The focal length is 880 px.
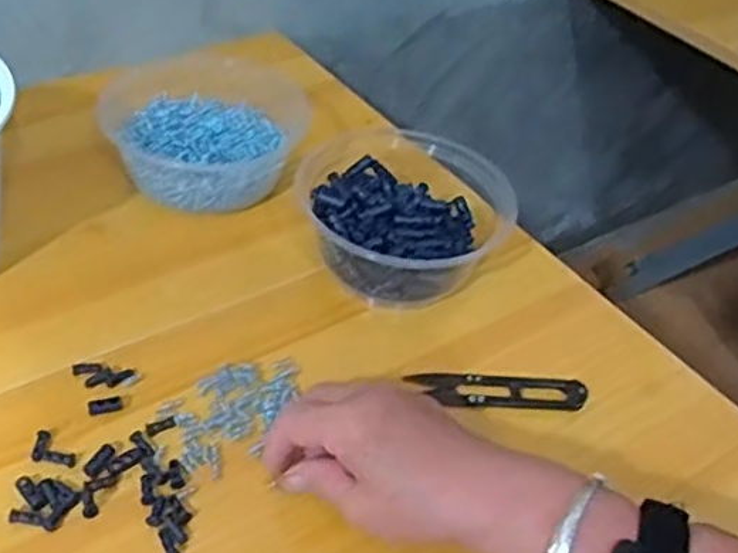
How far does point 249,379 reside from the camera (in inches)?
18.87

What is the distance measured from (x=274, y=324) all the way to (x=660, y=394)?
22.6 cm

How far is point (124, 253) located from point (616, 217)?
0.83 meters

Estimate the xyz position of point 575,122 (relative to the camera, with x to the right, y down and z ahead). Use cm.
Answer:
(24.6, -18.5, 107.9)

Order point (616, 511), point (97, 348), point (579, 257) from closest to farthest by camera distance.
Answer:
1. point (616, 511)
2. point (97, 348)
3. point (579, 257)

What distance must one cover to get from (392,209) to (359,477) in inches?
7.73

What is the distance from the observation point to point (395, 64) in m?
0.85

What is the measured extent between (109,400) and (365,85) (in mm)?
478

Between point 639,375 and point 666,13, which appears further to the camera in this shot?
point 666,13

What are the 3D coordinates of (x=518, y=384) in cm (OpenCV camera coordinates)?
(8.4, 6.1, 50.0)

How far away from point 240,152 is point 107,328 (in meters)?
0.17

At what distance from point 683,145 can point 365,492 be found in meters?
0.88

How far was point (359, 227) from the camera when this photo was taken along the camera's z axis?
526 mm

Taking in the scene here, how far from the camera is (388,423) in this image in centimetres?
39.5

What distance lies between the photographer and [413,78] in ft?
2.86

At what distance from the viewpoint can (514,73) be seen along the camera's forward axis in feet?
3.10

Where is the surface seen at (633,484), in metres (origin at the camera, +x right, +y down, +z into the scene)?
(0.141, 0.112, 0.481)

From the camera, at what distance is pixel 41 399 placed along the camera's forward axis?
453mm

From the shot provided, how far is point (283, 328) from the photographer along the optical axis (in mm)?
528

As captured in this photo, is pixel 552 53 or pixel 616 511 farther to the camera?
pixel 552 53

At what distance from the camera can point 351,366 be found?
51.5 cm

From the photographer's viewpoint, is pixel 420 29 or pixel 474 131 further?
pixel 474 131

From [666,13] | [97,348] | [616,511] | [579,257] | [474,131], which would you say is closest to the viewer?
[616,511]
